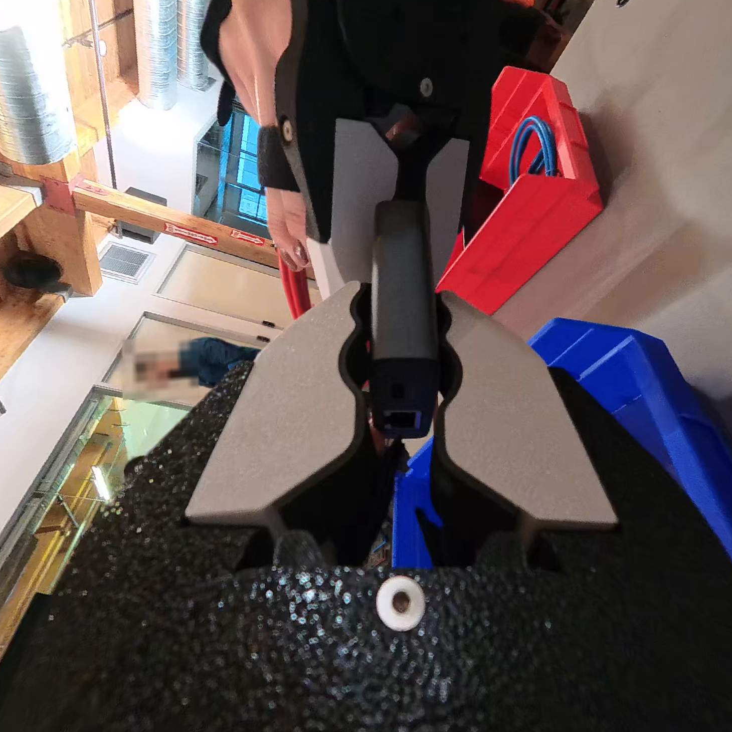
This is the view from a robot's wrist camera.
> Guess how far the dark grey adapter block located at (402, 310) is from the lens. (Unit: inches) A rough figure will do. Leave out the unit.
4
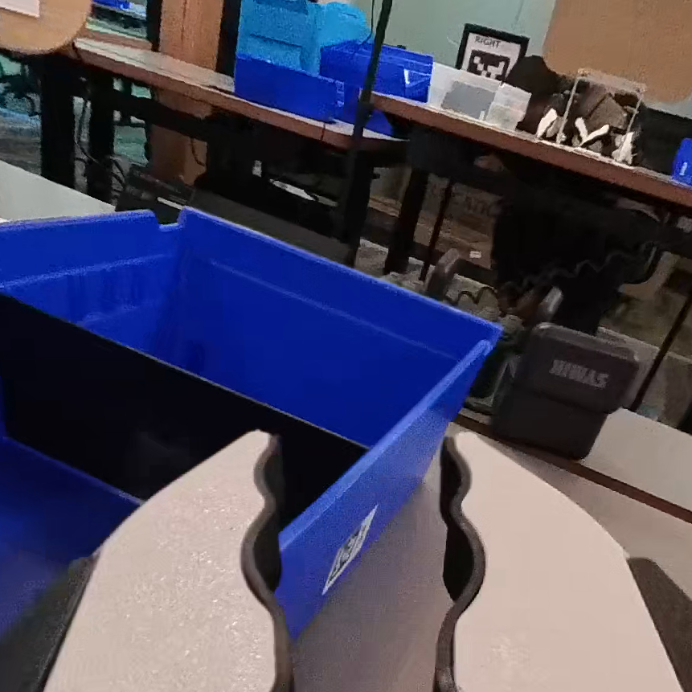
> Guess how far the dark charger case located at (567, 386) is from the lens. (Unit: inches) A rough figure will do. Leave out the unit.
17
